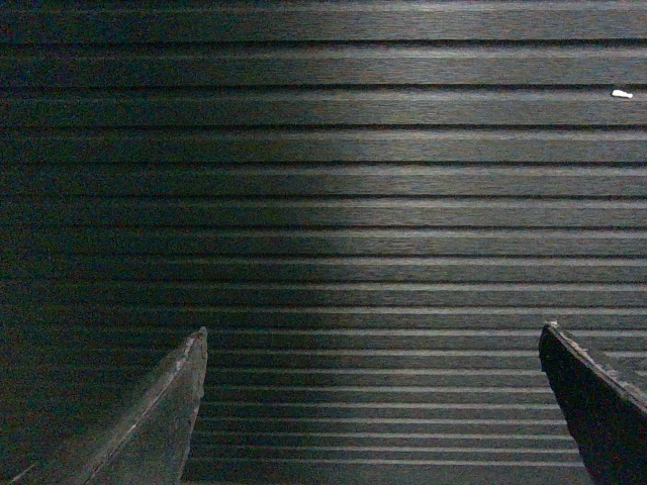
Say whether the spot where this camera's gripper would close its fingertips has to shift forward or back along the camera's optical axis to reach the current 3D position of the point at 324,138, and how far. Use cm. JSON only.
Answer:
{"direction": "forward", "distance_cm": 15.0}

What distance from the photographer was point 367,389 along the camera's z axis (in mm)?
362

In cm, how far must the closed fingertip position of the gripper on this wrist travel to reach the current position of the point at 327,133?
17.8

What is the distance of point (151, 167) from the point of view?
0.263 metres

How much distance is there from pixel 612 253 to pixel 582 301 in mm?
43

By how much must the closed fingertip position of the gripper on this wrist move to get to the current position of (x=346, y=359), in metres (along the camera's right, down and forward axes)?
(0.003, 0.069, 0.242)

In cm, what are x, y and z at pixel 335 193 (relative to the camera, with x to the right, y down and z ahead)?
(0.2, -3.8, 26.7)

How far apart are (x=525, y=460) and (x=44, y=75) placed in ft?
1.668

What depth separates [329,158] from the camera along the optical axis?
0.842 ft

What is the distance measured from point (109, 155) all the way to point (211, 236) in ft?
0.269

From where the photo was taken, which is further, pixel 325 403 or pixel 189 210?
pixel 325 403

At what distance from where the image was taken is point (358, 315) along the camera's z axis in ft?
1.052

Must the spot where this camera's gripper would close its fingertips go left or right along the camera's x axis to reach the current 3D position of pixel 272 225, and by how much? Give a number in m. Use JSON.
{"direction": "left", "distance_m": 0.050}

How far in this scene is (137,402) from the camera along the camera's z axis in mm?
76

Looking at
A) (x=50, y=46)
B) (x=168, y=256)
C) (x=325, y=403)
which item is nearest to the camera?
(x=50, y=46)

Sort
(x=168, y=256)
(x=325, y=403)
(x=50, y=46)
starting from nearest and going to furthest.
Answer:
(x=50, y=46)
(x=168, y=256)
(x=325, y=403)

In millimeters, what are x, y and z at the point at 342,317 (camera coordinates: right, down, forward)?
(8, 53, 323)

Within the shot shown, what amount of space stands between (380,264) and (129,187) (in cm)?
18.0

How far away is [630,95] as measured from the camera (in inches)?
9.37

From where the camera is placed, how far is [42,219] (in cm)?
28.0

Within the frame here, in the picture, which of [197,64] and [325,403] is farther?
[325,403]

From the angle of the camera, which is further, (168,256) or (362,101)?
(168,256)

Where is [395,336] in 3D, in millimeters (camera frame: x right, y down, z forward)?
(52, 70, 331)

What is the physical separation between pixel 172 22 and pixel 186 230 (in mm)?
129

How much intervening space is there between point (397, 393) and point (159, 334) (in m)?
0.211

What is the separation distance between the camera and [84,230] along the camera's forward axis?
284 mm

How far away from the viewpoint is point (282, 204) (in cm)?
27.4
